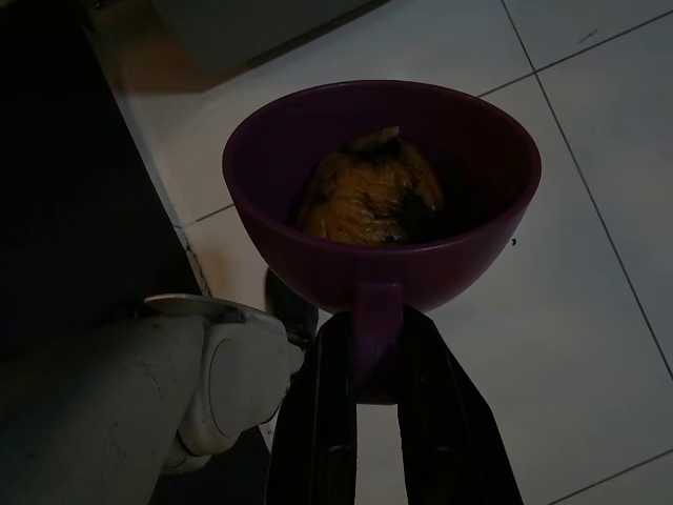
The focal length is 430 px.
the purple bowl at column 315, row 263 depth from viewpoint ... 100 mm.
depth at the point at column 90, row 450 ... 138 mm.
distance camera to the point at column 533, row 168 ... 109 mm.
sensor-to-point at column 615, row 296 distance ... 599 mm.
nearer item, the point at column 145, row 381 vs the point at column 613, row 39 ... The point at column 145, row 381.
